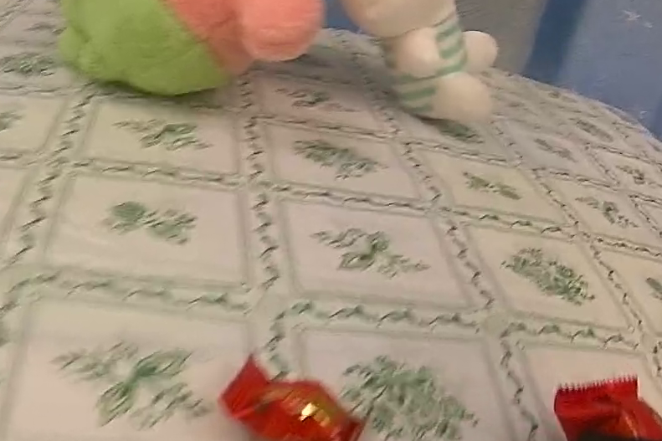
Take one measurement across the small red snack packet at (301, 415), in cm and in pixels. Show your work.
Real size ≈ 4.3 cm
Endpoints: (228, 385), (357, 439)
Size in the image = √((357 - 228)² + (439 - 385)²) = 140 px
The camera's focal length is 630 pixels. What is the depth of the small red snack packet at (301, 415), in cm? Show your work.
Depth = focal length · real size / size in the image = 630 · 4.3 / 140 = 19.4 cm
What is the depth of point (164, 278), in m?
0.243
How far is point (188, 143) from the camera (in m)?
0.325
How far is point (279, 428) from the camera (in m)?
0.185
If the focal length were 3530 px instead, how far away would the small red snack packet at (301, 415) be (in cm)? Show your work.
Depth = focal length · real size / size in the image = 3530 · 4.3 / 140 = 108.4 cm
